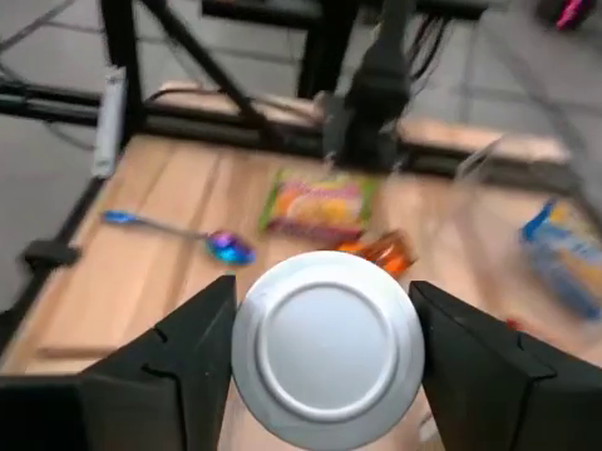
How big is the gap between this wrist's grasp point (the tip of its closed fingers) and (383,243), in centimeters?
40.8

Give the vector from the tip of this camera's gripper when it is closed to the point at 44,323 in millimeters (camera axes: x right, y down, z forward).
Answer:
(-261, 79, 282)

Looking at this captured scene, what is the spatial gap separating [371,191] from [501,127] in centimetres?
258.1

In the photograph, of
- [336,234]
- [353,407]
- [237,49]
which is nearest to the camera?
[353,407]

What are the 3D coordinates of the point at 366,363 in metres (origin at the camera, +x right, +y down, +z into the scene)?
(0.014, 0.030, 0.088)

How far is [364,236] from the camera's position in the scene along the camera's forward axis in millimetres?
555

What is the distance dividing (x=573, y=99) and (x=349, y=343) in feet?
13.013

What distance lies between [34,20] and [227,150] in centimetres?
315.7

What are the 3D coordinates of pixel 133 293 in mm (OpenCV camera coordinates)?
(-182, 74, 434)

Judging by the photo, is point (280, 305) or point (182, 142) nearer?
point (280, 305)

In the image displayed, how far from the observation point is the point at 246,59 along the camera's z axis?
281.2 cm

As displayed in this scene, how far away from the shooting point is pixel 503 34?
13.581ft

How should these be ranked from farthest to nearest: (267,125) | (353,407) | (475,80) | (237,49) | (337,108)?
(475,80), (237,49), (337,108), (267,125), (353,407)

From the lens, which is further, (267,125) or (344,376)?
(267,125)

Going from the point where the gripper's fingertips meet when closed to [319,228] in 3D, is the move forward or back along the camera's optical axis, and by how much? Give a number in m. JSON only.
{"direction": "forward", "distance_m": 0.406}

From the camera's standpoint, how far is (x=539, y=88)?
331.4 cm

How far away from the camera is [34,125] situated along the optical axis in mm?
1984

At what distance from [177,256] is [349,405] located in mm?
424

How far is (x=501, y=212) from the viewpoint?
2.085ft

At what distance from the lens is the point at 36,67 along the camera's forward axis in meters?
2.381

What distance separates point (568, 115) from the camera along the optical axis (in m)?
3.038

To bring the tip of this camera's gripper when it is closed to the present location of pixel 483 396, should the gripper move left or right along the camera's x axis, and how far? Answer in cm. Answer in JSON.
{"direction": "right", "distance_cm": 2.5}

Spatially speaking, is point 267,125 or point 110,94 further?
point 267,125

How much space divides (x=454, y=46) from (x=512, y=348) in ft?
13.779

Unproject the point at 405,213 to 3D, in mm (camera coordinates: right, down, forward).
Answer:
(153, -17, 602)

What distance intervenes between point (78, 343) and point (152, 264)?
11.5cm

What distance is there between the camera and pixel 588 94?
3.369 meters
